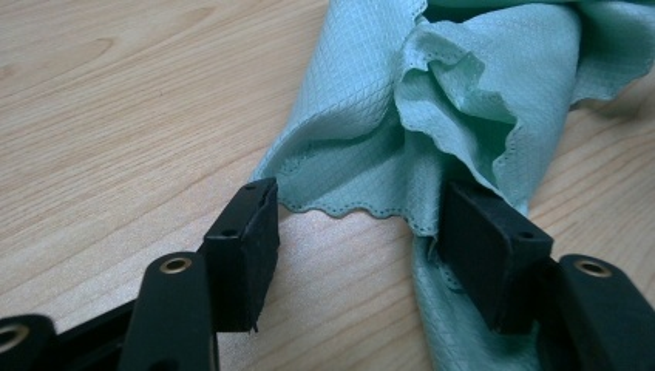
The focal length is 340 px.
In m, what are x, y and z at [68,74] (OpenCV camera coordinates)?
(-0.115, -0.049, 0.147)

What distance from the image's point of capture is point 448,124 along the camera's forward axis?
0.090m

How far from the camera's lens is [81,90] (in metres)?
0.142

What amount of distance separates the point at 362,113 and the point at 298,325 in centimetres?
6.3

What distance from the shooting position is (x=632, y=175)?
12.4 centimetres

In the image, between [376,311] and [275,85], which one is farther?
[275,85]

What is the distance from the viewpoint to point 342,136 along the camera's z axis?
100 millimetres

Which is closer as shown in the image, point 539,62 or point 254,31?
point 539,62

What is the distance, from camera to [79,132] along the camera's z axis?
131mm

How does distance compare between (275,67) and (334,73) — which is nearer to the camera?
(334,73)

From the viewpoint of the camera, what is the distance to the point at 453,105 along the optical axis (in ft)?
0.311

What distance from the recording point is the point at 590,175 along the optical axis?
0.124 meters

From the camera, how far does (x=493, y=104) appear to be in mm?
89

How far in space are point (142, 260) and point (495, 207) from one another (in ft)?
0.335

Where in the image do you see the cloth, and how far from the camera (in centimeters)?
[431,116], 9.0 centimeters

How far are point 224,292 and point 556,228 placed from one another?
108mm

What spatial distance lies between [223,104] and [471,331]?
120mm

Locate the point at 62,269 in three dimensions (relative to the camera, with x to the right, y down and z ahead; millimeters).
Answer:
(-82, 26, 103)
